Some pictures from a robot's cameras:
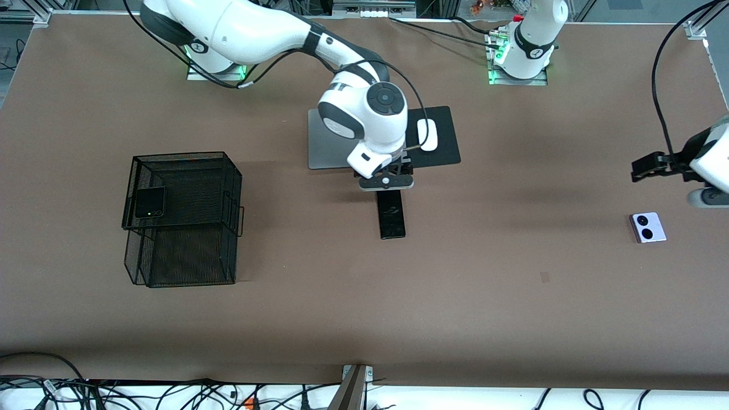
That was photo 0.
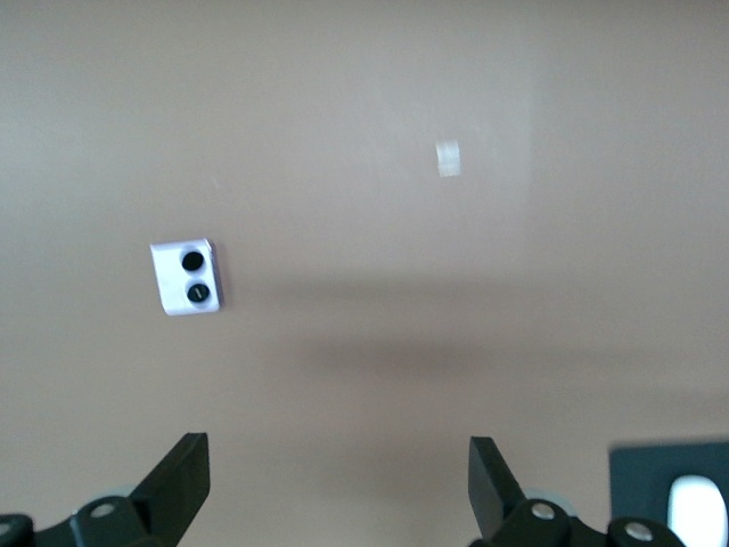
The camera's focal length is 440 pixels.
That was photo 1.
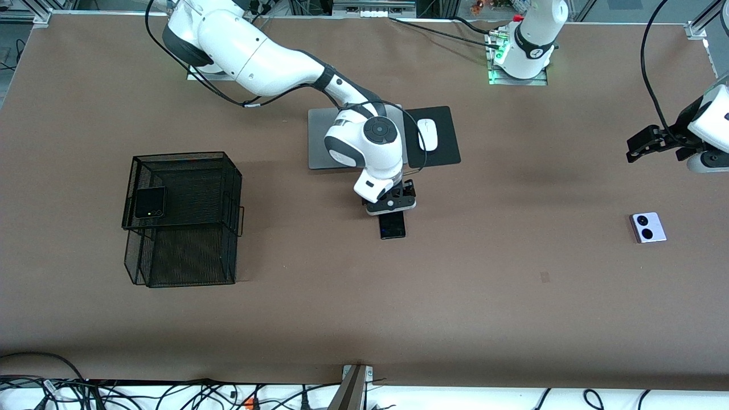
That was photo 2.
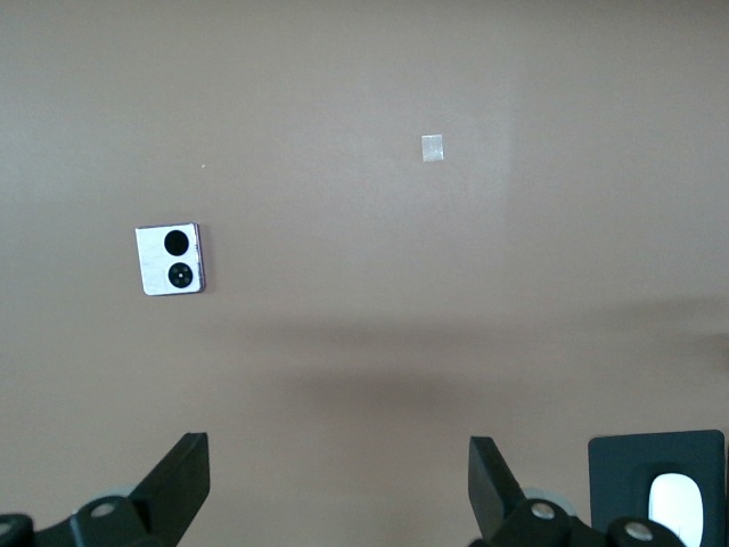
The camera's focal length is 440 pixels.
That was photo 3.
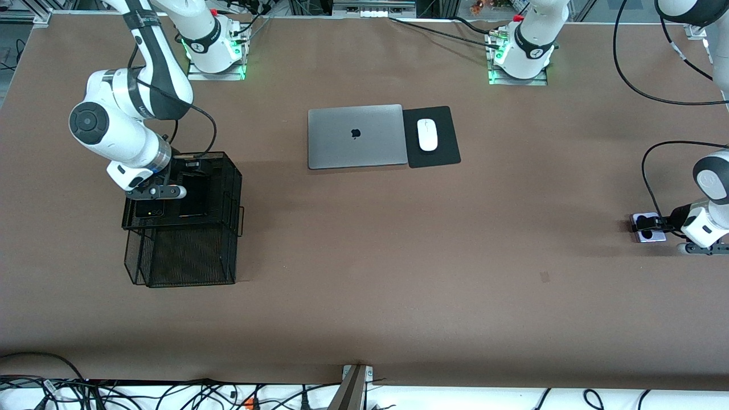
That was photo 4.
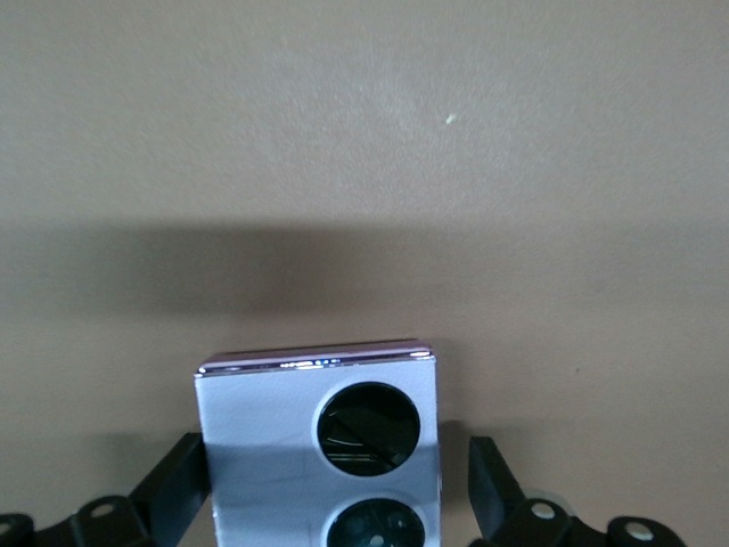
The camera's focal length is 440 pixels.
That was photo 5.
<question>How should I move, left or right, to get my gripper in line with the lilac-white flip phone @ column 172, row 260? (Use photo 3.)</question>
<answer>Left</answer>
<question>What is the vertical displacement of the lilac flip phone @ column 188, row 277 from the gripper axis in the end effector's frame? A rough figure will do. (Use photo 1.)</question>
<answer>3 centimetres up</answer>
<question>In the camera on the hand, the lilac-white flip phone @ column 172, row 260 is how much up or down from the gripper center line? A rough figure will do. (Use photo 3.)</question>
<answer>5 centimetres up</answer>
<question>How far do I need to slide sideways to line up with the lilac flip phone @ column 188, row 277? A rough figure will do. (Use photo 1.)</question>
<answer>21 centimetres to the left</answer>
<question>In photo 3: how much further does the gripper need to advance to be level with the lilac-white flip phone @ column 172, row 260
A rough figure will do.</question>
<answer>About 38 centimetres</answer>
